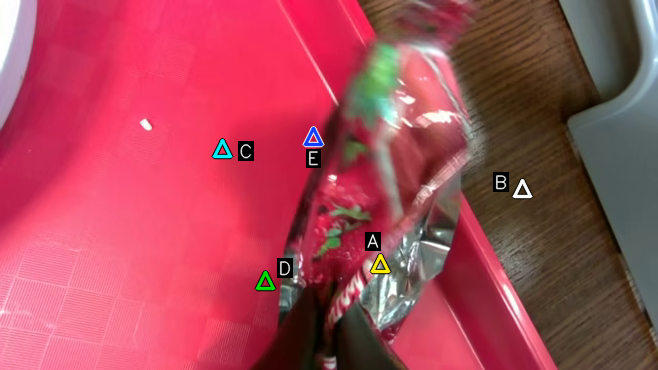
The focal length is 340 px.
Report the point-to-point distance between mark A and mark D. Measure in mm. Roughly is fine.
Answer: 39
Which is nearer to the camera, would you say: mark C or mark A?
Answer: mark A
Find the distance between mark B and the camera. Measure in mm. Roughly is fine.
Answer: 124
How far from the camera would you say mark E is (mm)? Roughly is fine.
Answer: 107
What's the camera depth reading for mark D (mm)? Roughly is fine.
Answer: 100
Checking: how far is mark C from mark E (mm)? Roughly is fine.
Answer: 28
